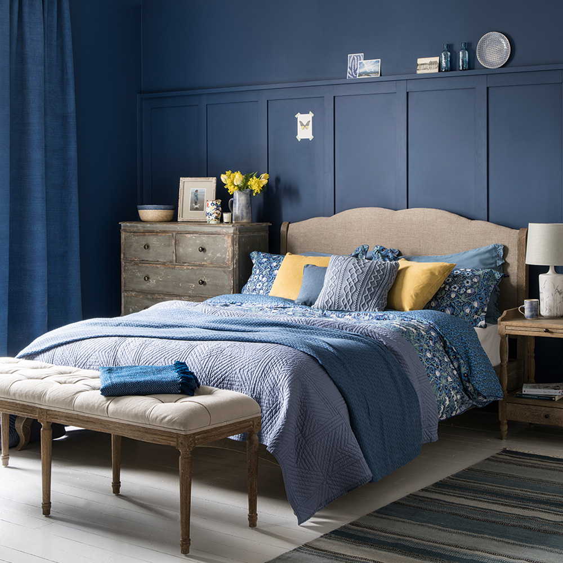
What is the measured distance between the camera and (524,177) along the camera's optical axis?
4586 mm

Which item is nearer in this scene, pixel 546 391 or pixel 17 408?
pixel 17 408

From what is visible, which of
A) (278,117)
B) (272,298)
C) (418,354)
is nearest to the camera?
(418,354)

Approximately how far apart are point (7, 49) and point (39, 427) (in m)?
2.53

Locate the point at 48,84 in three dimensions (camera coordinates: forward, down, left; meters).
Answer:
(5.27, -1.35, 1.59)

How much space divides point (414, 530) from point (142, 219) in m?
3.52

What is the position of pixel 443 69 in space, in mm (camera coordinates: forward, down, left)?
(4773, -1309, -1003)

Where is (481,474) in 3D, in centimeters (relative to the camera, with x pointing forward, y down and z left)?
(345, 86, -89)

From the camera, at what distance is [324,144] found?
5266 millimetres

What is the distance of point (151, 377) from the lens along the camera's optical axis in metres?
2.80

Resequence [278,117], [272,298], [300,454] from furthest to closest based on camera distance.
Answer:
[278,117], [272,298], [300,454]

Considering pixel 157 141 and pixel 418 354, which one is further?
pixel 157 141

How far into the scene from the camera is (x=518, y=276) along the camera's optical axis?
4508 millimetres

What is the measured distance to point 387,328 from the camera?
358 cm

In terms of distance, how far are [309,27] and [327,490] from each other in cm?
347

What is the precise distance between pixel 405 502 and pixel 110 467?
138 centimetres

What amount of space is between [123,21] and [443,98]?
8.50ft

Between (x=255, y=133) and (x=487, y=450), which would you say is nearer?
(x=487, y=450)

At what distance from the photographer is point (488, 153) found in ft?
15.4

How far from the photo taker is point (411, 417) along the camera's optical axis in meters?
3.31

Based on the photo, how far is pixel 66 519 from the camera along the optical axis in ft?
9.54

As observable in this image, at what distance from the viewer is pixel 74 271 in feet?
17.8

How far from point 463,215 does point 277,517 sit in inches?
100
